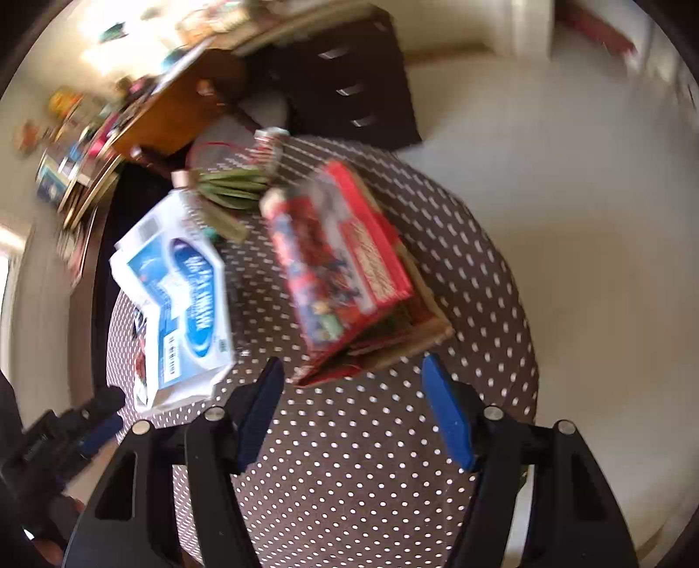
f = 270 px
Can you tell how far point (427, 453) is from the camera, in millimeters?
About 155 millimeters

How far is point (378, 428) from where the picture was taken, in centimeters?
About 17.0 centimeters

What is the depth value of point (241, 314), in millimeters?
About 231 millimeters

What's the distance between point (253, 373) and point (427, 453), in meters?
About 0.152 meters

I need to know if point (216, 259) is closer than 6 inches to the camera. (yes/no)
No

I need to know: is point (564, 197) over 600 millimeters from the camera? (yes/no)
Yes

